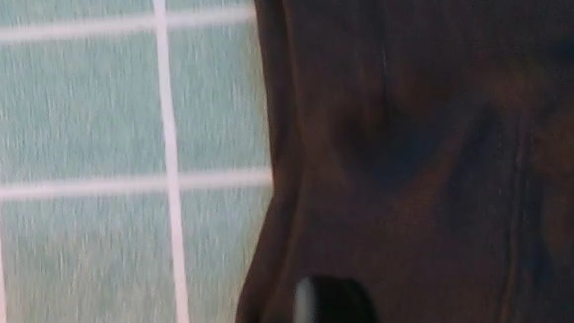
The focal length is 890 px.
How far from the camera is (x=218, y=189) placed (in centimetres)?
21.7

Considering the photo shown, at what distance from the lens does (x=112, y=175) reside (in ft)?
0.715

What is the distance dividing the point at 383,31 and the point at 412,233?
48 millimetres

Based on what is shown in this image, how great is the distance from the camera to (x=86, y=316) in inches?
8.71

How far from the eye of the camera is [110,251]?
220mm

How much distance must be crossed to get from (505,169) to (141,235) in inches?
3.41

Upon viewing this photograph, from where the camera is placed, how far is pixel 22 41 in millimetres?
216

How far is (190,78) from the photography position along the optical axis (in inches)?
8.46

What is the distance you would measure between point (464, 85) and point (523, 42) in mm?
16

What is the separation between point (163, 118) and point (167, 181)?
0.016 metres

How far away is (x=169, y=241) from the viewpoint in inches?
8.61

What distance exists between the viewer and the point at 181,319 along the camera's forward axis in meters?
0.220

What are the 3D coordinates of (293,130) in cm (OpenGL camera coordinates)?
(0.2, 0.7, -21.4)

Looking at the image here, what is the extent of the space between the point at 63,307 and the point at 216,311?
39 millimetres

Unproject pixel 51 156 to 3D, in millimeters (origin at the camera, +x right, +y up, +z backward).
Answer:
(-59, 1, -218)

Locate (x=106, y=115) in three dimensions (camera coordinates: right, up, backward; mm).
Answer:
(-44, 11, -217)

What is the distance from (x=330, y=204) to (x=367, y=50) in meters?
0.037

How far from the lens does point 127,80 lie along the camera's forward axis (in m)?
0.216
